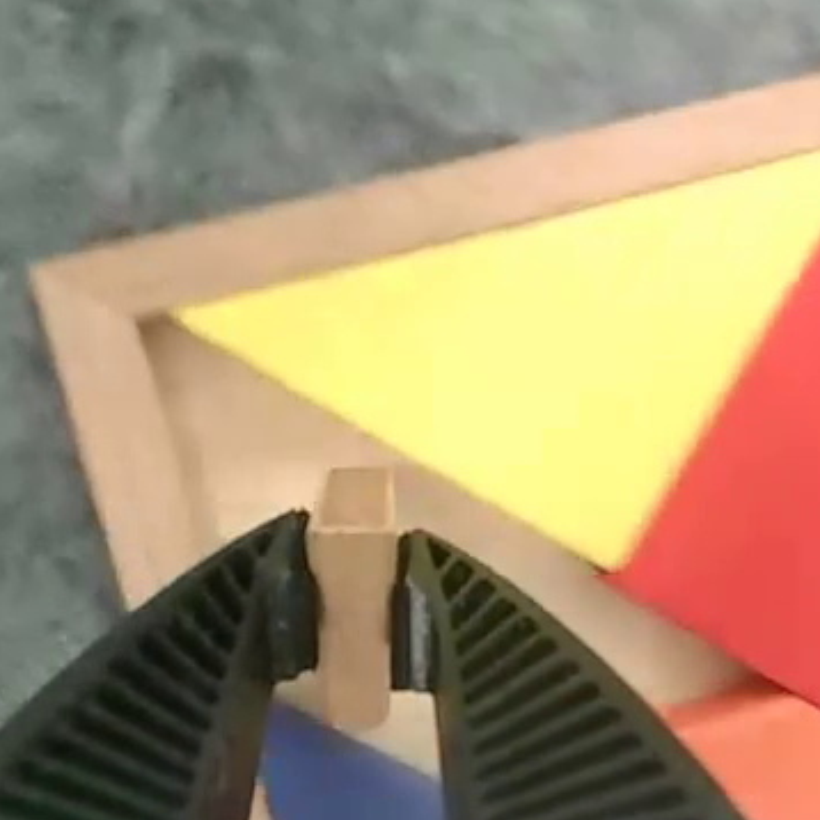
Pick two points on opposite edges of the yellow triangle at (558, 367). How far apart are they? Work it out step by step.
True span ≈ 4.7 cm
Opposite edges: (524, 228), (608, 566)
Span in the image = √((608 - 524)² + (566 - 228)²) = 348 px
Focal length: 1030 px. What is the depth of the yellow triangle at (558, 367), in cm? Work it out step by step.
Depth = focal length · true span / span in the image = 1030 · 4.7 / 348 = 13.9 cm
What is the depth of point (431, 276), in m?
0.13
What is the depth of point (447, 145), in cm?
13.9
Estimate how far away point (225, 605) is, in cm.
11.1
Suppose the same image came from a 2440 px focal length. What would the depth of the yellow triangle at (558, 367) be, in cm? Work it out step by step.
Depth = focal length · true span / span in the image = 2440 · 4.7 / 348 = 33.0 cm
